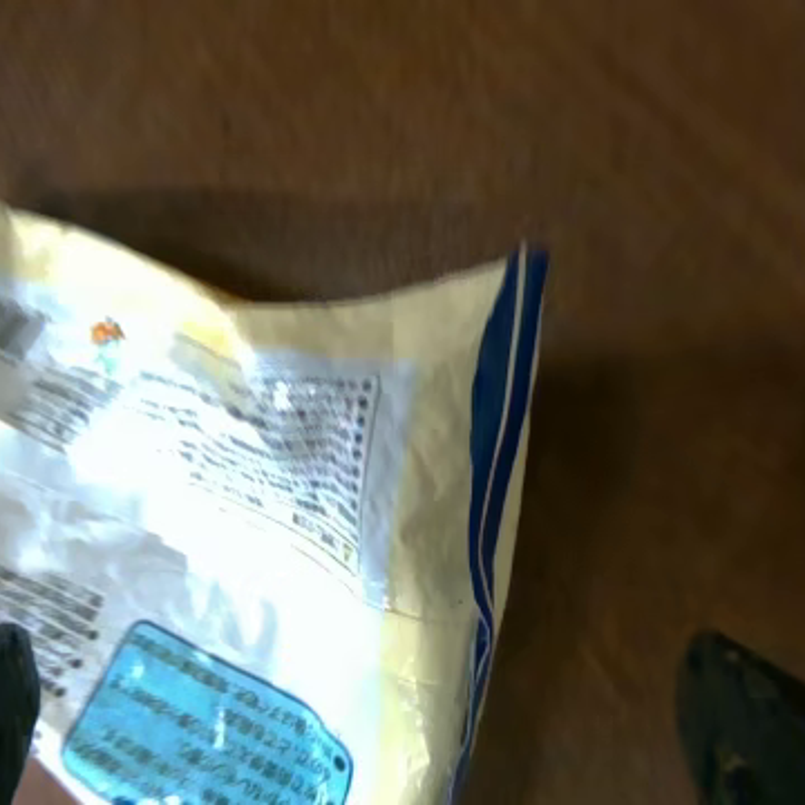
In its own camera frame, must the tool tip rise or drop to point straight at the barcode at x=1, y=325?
Shift up, then it points at the barcode at x=1, y=325.
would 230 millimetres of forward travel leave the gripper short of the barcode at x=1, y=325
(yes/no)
No
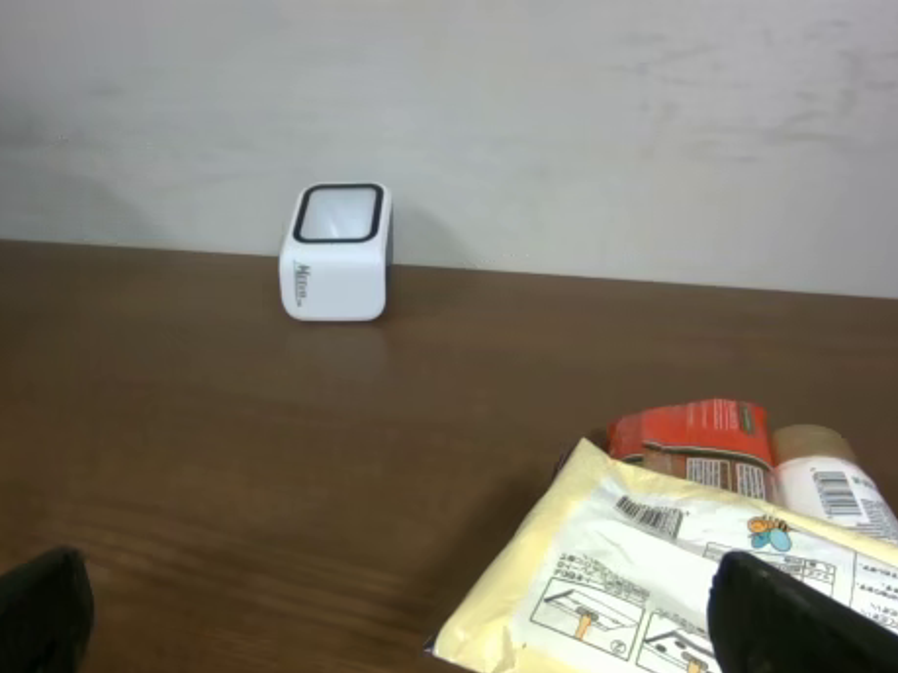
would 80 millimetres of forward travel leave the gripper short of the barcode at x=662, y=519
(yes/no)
Yes
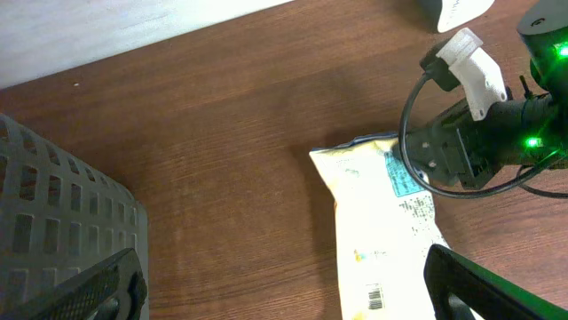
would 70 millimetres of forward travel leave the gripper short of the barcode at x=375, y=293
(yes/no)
Yes
